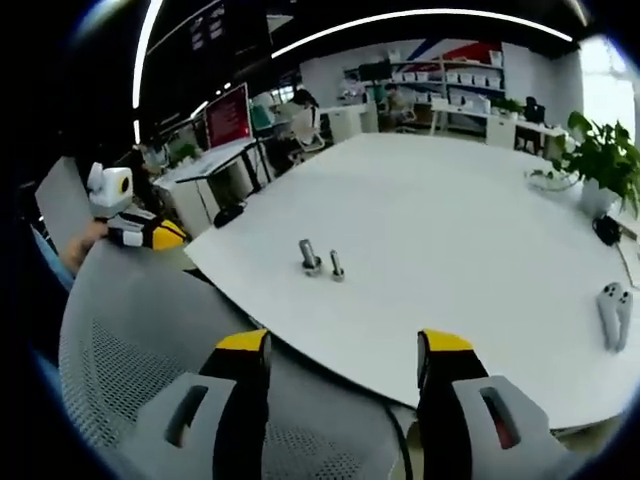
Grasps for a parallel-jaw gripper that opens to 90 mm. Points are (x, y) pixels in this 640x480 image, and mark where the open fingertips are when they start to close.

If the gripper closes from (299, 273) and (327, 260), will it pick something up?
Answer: No

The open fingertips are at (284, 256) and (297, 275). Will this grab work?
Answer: No

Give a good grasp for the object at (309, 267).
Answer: [[295, 261], [322, 250]]

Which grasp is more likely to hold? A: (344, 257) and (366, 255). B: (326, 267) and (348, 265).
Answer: B

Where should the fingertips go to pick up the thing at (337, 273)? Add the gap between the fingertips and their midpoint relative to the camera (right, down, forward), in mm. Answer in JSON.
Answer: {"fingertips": [[327, 268], [347, 269]], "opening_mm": 36, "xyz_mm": [5, 50, 356]}

